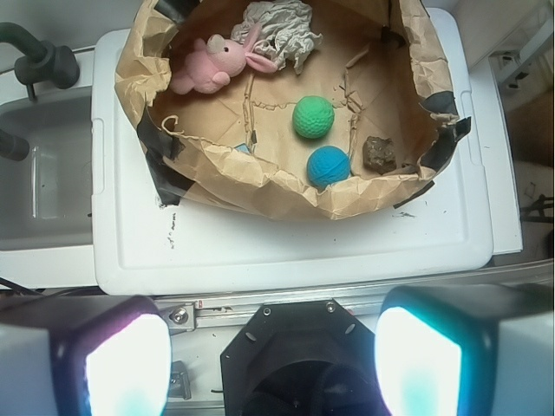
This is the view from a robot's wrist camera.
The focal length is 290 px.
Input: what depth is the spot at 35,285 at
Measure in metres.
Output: Roughly 0.295 m
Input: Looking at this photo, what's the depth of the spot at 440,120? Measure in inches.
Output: Roughly 7.4 in
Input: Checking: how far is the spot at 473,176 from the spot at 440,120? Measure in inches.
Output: Roughly 5.3 in
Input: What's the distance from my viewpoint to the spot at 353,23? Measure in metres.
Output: Roughly 0.296 m
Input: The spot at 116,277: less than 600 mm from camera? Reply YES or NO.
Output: YES
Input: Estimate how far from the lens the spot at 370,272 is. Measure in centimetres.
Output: Roughly 27.7 cm
